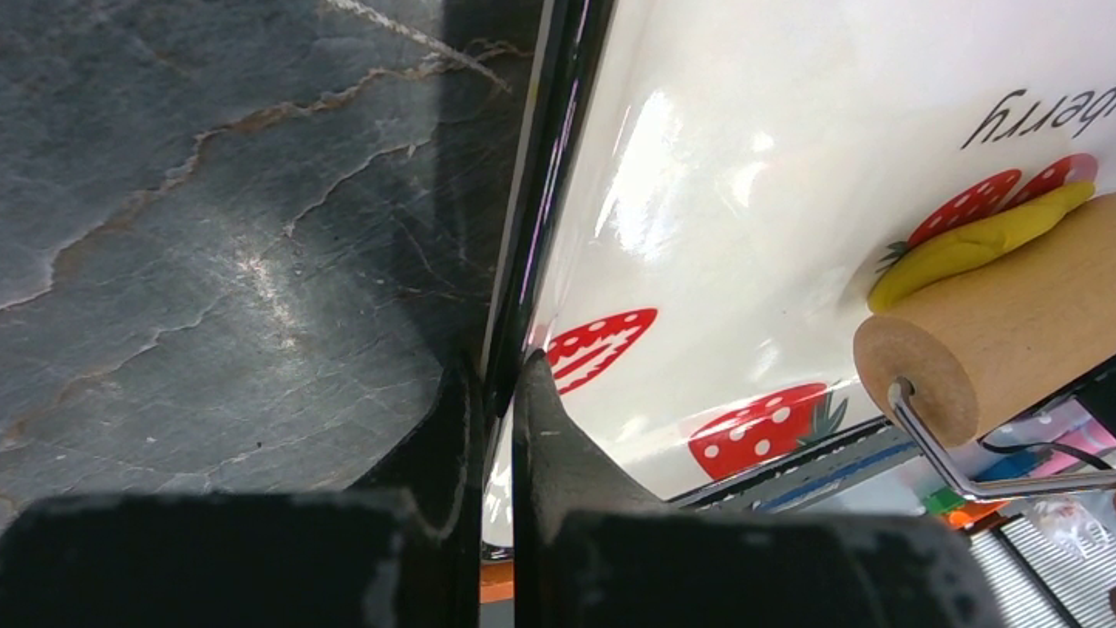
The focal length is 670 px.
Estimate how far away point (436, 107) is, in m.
0.095
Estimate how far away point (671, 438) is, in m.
0.238
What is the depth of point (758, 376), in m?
0.225
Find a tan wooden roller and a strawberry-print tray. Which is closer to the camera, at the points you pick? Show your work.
Tan wooden roller: pixel (997, 334), depth ≈ 17.5 cm
Strawberry-print tray: pixel (874, 71), depth ≈ 12.3 cm
Depths: 12.3 < 17.5
Answer: strawberry-print tray
